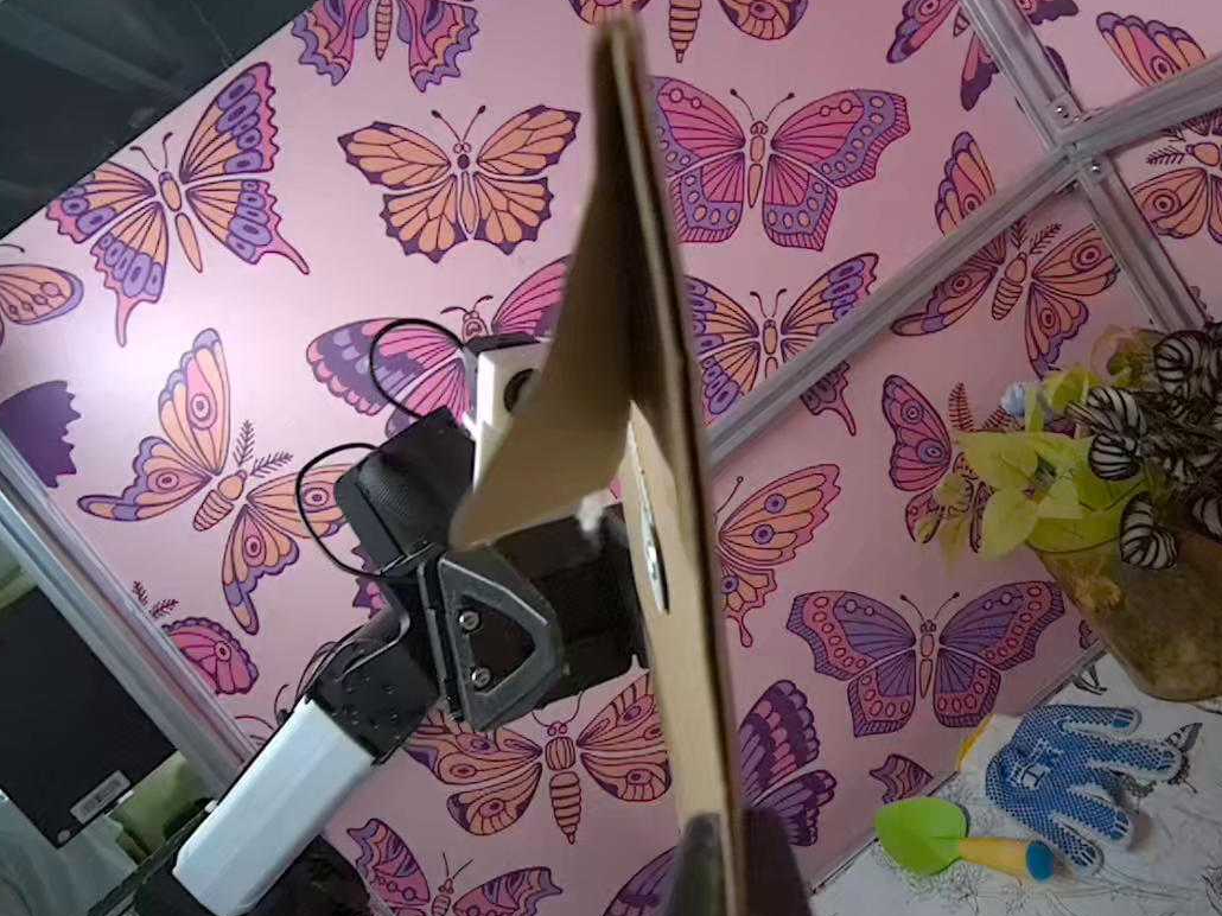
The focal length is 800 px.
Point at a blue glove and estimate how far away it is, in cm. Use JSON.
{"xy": [1077, 757], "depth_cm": 69.8}
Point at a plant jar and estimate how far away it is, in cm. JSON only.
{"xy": [1189, 623], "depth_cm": 65.4}
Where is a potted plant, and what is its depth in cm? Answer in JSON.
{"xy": [1141, 470], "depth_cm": 57.5}
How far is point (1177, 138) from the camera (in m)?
0.705
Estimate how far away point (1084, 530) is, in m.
0.585
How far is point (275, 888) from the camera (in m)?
0.520
